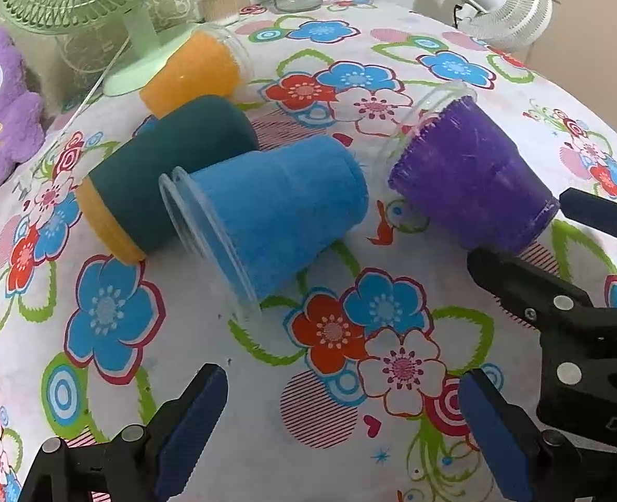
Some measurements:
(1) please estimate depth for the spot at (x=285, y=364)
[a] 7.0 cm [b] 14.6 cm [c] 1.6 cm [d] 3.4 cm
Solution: [b] 14.6 cm
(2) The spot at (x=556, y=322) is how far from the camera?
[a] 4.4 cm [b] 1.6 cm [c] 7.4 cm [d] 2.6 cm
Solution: [c] 7.4 cm
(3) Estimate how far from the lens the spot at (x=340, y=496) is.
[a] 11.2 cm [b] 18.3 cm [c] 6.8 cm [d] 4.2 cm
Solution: [a] 11.2 cm
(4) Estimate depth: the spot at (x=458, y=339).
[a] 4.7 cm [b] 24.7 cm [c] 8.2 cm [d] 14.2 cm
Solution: [d] 14.2 cm
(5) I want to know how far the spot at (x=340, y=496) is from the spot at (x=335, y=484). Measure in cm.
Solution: 0.6 cm
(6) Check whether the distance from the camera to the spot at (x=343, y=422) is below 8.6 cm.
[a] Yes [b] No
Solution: [b] No
